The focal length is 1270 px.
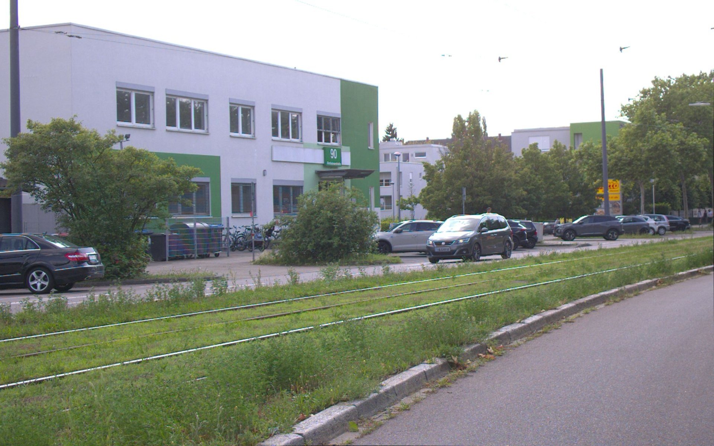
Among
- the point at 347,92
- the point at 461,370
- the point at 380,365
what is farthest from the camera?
the point at 347,92

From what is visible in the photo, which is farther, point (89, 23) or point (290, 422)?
point (89, 23)

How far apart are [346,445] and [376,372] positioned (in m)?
2.19

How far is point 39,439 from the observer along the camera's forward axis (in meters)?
6.76

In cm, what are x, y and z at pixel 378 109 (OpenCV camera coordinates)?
(141, -638, 7470)

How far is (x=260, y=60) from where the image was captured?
62305mm

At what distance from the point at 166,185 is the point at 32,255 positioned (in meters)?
6.34

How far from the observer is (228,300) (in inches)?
874

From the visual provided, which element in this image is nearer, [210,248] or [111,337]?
[111,337]

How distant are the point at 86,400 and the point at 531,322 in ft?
23.5

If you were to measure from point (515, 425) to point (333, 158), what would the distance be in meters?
60.4

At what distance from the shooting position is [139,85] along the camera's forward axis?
5325 centimetres

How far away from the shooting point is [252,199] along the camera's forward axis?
61.8 m

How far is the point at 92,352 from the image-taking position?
14.4 metres

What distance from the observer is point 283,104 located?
2535 inches

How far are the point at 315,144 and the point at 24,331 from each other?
167 feet

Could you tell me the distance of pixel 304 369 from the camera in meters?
9.90

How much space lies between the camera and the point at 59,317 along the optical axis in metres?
18.2

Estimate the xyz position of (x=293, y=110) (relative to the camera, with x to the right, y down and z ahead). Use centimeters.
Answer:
(-316, -552, 6560)

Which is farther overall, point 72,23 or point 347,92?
point 347,92

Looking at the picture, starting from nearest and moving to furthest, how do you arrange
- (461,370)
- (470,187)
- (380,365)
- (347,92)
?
(380,365), (461,370), (347,92), (470,187)

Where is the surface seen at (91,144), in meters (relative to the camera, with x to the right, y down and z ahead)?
(-7.17, -2.02, 34.72)

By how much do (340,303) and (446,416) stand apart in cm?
1284
